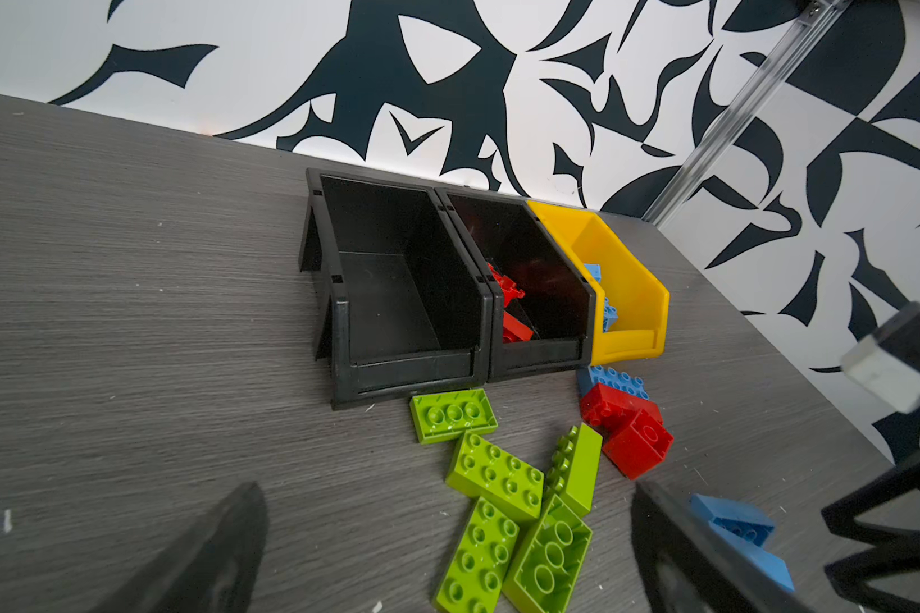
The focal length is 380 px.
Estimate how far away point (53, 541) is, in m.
0.18
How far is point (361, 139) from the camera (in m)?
0.54
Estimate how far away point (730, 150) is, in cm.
71.5
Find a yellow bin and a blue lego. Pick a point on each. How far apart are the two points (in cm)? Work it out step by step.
Yellow bin: at (634, 290), depth ≈ 43.7 cm
Blue lego: at (589, 374), depth ≈ 36.2 cm
Difference in the image plane ≈ 11.1 cm
Depth difference = 43.7 - 36.2 = 7.5 cm
Total distance = √(difference in the image plane² + depth difference²) = √(11.1² + 7.5²) = 13.4 cm
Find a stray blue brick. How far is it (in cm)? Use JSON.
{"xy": [739, 517], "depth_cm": 28.9}
